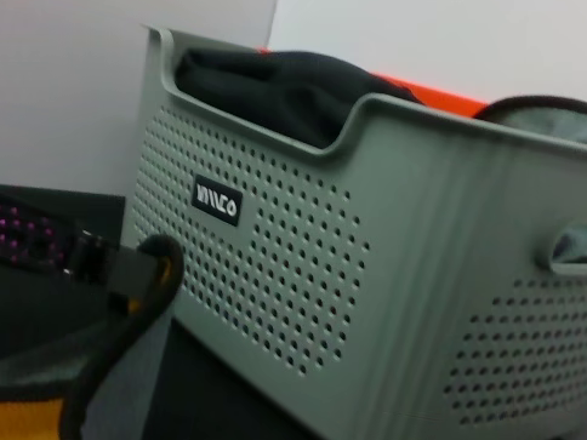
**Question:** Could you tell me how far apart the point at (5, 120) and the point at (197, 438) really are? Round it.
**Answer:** 43 centimeters

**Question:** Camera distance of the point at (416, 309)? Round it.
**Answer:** 36 centimeters

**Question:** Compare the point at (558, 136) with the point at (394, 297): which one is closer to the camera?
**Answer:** the point at (394, 297)

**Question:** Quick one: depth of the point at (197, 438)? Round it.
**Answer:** 39 centimeters

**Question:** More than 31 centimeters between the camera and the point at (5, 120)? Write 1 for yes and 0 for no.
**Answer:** 1

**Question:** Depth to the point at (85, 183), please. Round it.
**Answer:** 75 centimeters

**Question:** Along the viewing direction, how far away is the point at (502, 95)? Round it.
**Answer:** 59 centimeters

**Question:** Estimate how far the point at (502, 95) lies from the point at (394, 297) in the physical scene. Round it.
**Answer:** 29 centimeters

